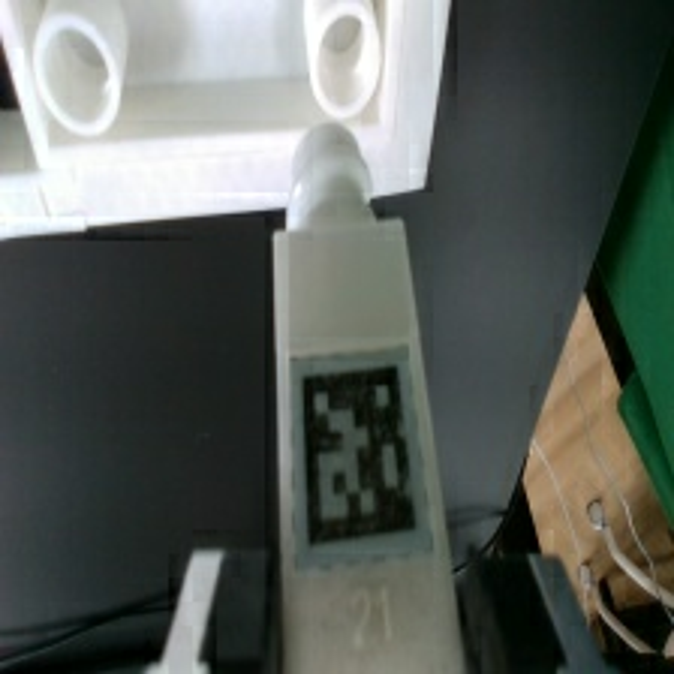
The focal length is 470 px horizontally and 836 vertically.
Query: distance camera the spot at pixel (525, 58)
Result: Somewhere near 26.5 cm.
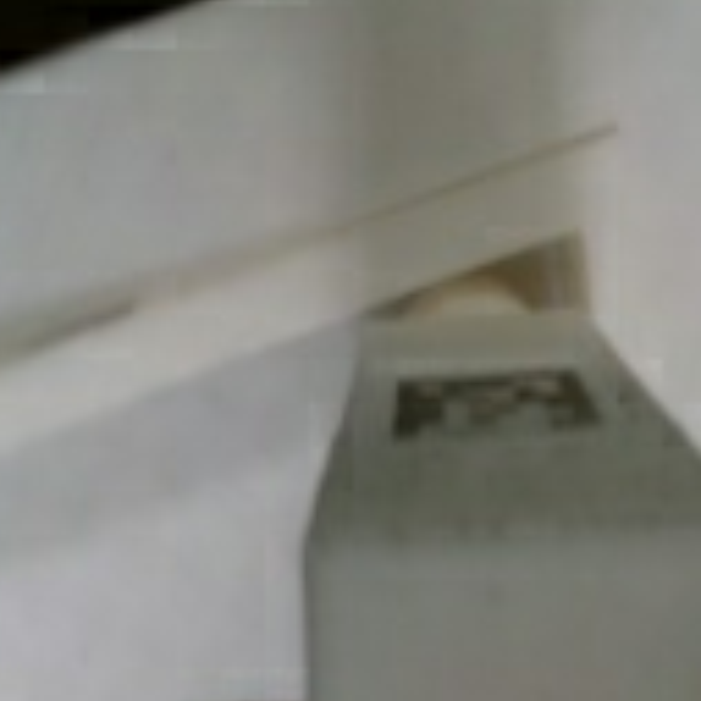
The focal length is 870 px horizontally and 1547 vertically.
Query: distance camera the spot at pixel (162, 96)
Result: Somewhere near 11.8 cm.
